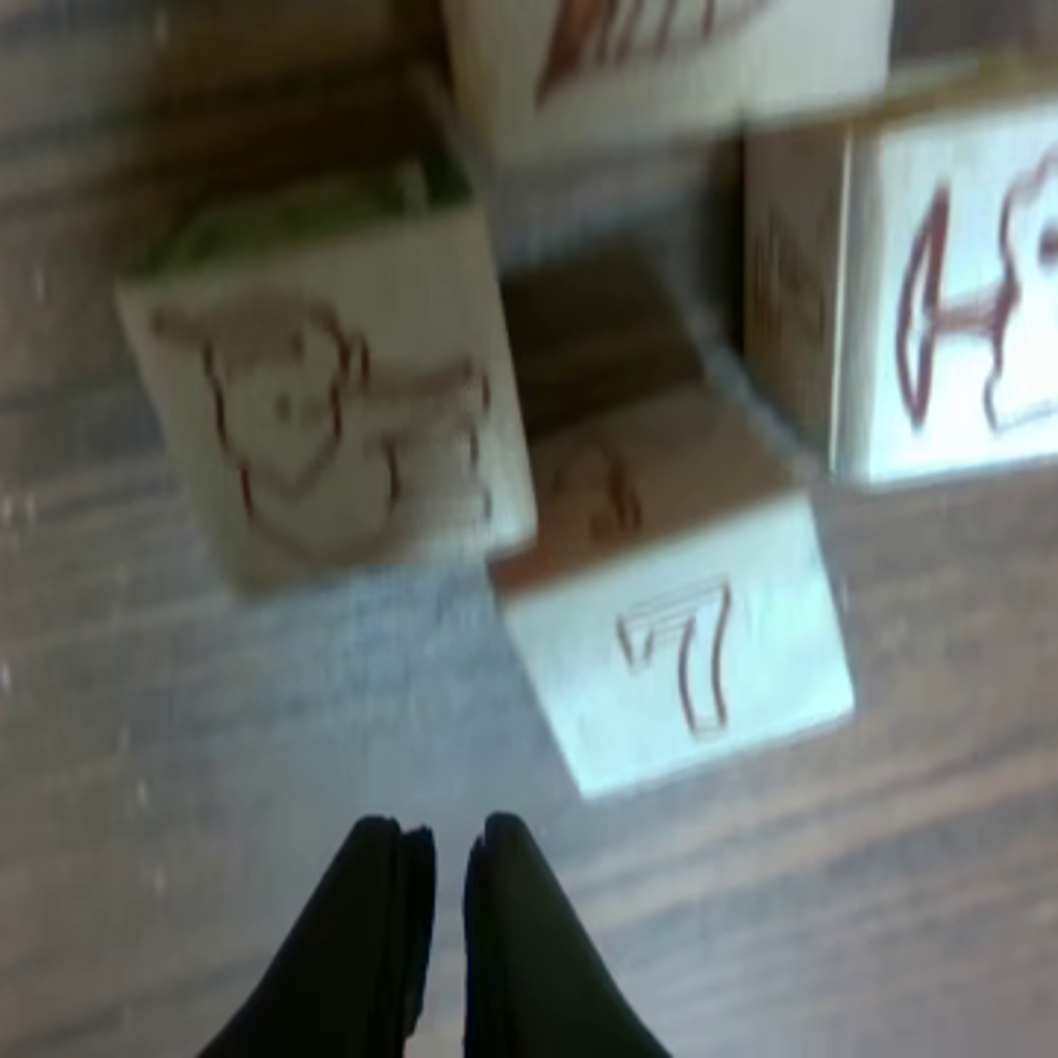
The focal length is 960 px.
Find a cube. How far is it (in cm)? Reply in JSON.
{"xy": [312, 318], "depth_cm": 7.6}
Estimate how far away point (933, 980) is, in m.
0.17
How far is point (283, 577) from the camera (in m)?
0.09
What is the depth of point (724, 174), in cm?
10.0
